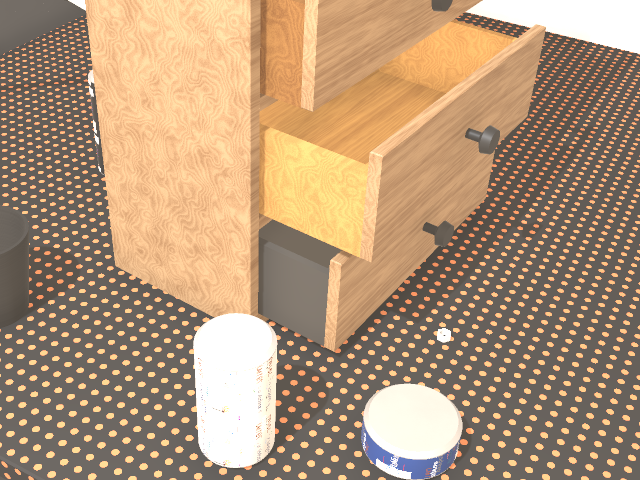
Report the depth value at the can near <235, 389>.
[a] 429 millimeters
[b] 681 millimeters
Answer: b
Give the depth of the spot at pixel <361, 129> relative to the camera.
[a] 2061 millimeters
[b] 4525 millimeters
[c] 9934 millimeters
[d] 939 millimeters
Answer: d
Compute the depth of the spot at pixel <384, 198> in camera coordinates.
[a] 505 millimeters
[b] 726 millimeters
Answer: b
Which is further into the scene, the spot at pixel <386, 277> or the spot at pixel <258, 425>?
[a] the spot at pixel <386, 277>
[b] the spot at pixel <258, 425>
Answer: a
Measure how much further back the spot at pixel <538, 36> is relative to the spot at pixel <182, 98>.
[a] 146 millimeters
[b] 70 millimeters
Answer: a
